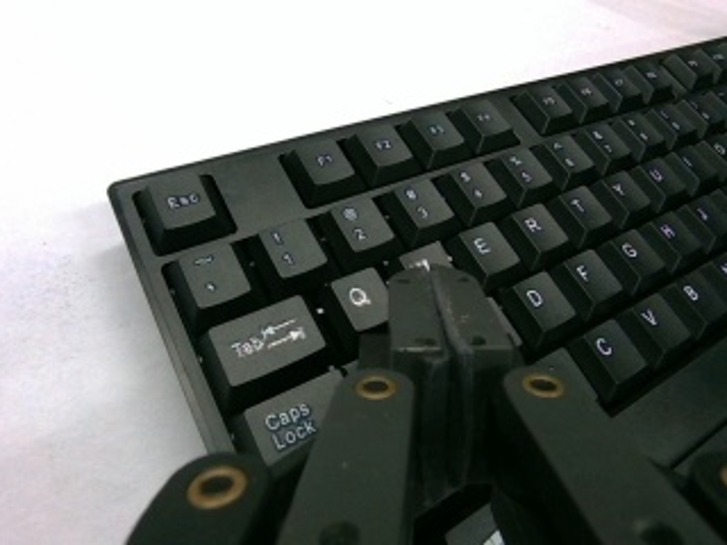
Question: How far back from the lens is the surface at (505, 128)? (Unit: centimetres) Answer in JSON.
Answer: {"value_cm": 14.8}

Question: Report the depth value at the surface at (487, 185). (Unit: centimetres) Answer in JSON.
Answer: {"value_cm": 13.5}

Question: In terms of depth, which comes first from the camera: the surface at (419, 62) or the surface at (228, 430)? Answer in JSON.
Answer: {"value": "surface at (228, 430)"}

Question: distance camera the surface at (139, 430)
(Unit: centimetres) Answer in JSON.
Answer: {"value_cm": 10.9}

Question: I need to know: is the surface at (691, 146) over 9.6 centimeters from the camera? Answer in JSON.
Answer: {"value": true}

